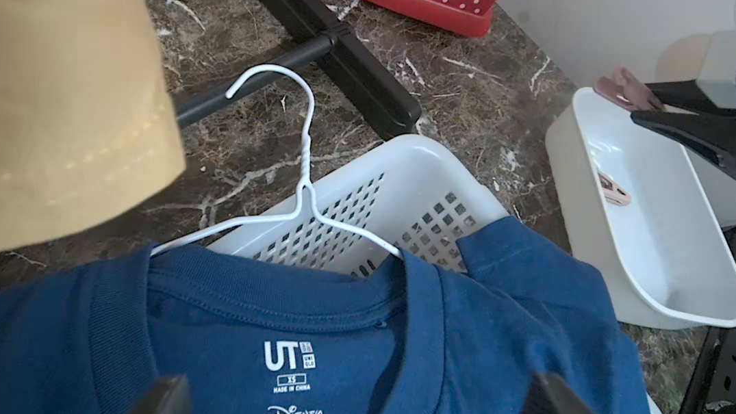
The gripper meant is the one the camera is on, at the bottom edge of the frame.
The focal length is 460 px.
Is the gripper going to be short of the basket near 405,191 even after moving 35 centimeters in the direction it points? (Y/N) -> N
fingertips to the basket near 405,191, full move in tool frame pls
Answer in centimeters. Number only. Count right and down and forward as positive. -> (3.7, 10.3, 23.6)
